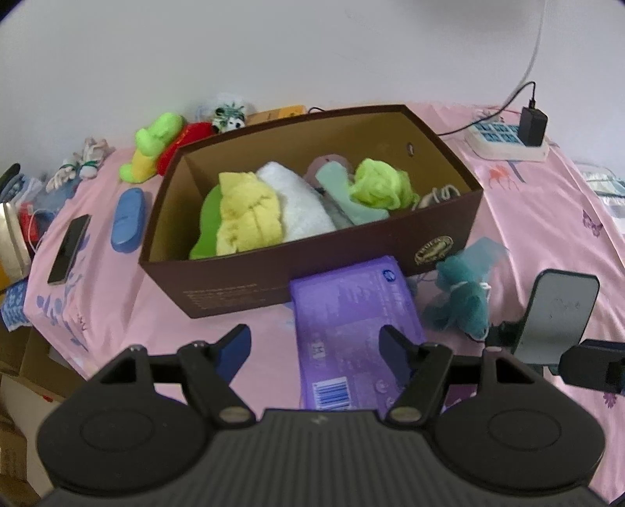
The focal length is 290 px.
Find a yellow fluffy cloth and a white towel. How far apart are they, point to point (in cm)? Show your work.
Yellow fluffy cloth: pixel (250, 204), depth ≈ 23.9 cm
White towel: pixel (304, 217), depth ≈ 25.6 cm
Gap in the image plane ≈ 4.6 cm
Depth gap = 25.6 - 23.9 = 1.7 cm
Straight-line distance = √(gap in the image plane² + depth gap²) = √(4.6² + 1.7²) = 4.9 cm
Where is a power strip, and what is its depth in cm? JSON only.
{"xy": [493, 141], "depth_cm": 41.5}
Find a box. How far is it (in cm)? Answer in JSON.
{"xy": [252, 279], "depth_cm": 24.6}
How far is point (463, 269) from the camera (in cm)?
26.7
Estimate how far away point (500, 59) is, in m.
0.453
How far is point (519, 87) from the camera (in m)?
0.500
